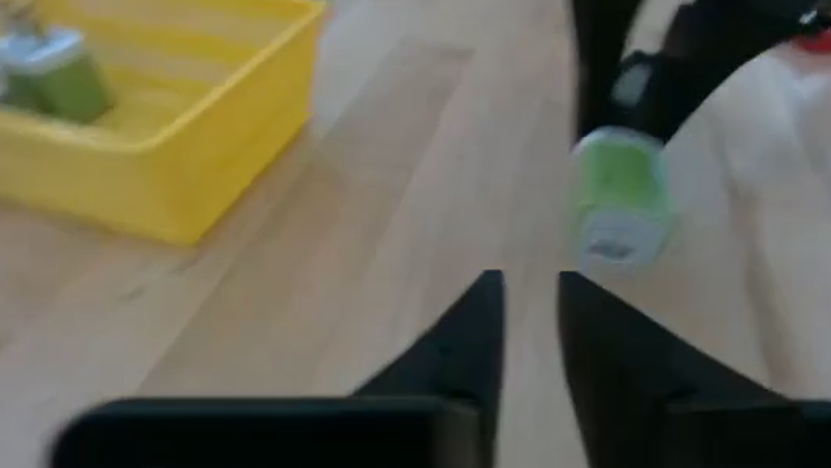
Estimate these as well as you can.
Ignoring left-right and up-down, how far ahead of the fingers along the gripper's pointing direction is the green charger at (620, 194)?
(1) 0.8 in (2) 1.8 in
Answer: 2
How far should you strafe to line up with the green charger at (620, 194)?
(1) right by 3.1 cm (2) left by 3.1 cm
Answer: 1
